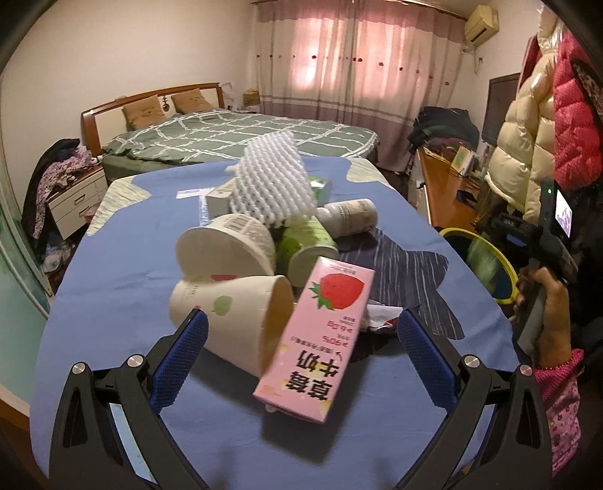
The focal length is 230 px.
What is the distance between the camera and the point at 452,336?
19.9cm

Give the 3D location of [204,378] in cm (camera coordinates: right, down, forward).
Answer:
(-7.7, 10.6, 15.7)

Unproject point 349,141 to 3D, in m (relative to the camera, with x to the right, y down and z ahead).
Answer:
(0.366, -0.781, 1.533)

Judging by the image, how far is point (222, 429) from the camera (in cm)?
12.7

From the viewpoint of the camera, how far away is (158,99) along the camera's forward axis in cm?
172.3

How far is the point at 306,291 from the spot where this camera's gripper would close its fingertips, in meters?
0.042

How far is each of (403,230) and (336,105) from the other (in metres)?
3.025

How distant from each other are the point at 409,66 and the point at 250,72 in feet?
7.612

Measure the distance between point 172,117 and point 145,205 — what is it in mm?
2277

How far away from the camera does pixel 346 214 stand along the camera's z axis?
0.287 metres

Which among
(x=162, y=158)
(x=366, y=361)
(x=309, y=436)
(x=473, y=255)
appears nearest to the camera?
(x=309, y=436)

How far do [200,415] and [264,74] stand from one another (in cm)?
379.4

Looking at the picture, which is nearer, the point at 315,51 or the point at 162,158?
the point at 162,158

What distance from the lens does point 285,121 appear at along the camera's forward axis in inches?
81.33

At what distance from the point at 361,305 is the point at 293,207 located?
4.05 inches

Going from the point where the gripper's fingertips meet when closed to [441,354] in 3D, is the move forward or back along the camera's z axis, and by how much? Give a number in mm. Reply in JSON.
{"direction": "back", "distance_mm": 60}

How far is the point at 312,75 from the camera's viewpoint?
2539 millimetres

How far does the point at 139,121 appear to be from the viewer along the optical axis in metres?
1.558

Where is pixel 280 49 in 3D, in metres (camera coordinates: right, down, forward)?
(-0.263, -2.872, 2.420)

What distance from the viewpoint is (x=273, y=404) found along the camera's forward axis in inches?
4.64

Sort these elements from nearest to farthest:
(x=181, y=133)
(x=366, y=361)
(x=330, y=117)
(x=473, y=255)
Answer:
(x=366, y=361), (x=473, y=255), (x=181, y=133), (x=330, y=117)

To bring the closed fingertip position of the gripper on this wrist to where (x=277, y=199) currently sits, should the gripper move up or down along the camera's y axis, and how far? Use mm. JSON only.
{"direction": "up", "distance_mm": 79}

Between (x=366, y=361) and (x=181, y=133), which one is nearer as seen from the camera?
(x=366, y=361)

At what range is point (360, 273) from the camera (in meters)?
0.178

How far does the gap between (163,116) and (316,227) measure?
8.212ft

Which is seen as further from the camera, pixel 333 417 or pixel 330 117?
pixel 330 117

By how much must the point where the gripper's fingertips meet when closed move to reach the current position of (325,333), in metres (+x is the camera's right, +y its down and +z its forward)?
(0.018, 0.022, 0.017)
